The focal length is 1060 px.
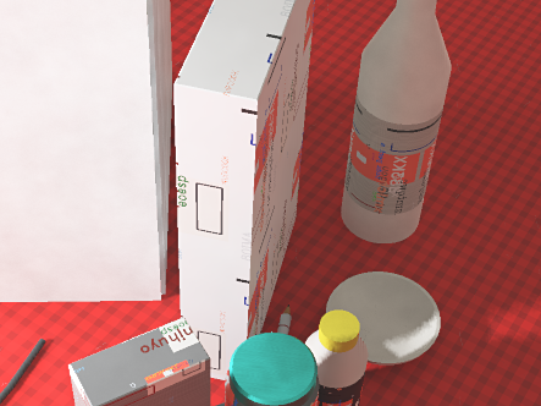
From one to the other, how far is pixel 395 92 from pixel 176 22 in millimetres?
421

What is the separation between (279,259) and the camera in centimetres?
94.0

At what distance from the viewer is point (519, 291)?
3.143ft

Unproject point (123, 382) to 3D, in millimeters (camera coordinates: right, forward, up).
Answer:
(-91, 667, -111)

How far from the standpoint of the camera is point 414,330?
0.92m

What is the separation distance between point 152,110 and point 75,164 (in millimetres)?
78

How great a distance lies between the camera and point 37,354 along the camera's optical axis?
88.8cm

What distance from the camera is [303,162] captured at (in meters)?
1.06

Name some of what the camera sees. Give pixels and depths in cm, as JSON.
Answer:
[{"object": "bowl", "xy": [388, 314], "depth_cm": 92.8}, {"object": "box", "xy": [243, 137], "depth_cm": 68.0}, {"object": "bottle", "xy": [338, 371], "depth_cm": 79.0}]

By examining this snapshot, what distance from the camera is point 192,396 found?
702 millimetres

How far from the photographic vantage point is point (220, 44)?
69.2cm

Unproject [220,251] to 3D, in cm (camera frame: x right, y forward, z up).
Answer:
(-3.6, 76.4, -3.5)

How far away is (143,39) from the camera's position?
2.399 ft
